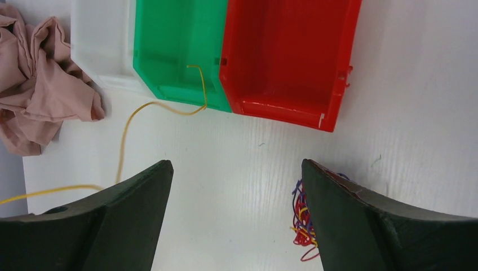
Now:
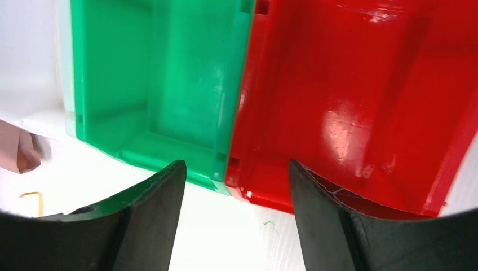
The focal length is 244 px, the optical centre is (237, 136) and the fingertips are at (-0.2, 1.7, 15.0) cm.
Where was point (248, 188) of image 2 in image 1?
[242, 95]
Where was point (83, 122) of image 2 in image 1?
[137, 56]
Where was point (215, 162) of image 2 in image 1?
[213, 66]
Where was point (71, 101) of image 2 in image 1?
[132, 42]
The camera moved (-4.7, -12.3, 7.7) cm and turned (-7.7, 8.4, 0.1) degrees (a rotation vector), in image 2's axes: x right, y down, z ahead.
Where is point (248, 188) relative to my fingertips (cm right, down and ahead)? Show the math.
Same point in image 1: (242, 95)
Lens distortion: small
Without the rotation = (242, 95) rotated by (7.7, -8.4, -0.1) degrees = (205, 60)
Disparity in y = 60 − 188 = -128 px
Pixels from centre = 60 − 136 = -76 px
Depth = (focal length × move down − pixels from centre × move ahead) / disparity = (244 × (-12.3) − (-76) × 7.7) / (-128) = (-3001.2 − (-585.2)) / (-128) = -2416 / (-128) = 18.9 cm
Right of the camera = (x − centre x) × depth / focal length = (248 − 237) × 18.9 / 244 = 0.9 cm
Down from the camera = (y − centre y) × depth / focal length = (188 − 136) × 18.9 / 244 = 4.0 cm
From the fingertips = (right, down, depth) − fingertips = (0.9, 4.0, 18.9) − (-0.2, 1.7, 15.0) = (1.1, 2.3, 3.9) cm
Would closing now pinch that exact spot? no
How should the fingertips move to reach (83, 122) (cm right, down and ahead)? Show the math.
Same point in image 1: (137, 56)
Lens distortion: small
Without the rotation = (137, 56) rotated by (7.7, -8.4, -0.1) degrees = (84, 10)
Disparity in y = 10 − 122 = -112 px
Pixels from centre = 10 − 136 = -126 px
Depth = (focal length × move down − pixels from centre × move ahead) / disparity = (244 × (-12.3) − (-126) × 7.7) / (-112) = (-3001.2 − (-970.2)) / (-112) = -2031 / (-112) = 18.1 cm
Right of the camera ≈ -11.6 cm
Down from the camera ≈ -1.0 cm
From the fingertips = (right, down, depth) − fingertips = (-11.6, -1.0, 18.1) − (-0.2, 1.7, 15.0) = (-11.4, -2.7, 3.1) cm
Would closing now pinch that exact spot? no
